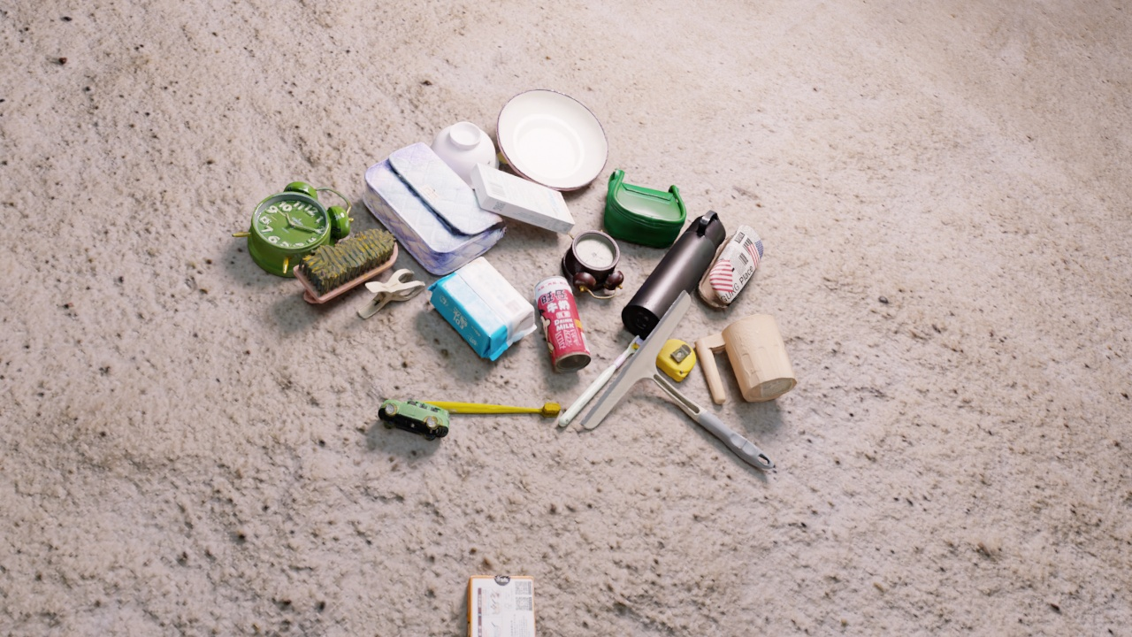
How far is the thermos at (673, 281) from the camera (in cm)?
123.3
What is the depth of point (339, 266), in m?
1.073
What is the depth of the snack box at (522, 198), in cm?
122.8
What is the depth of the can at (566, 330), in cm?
114.5
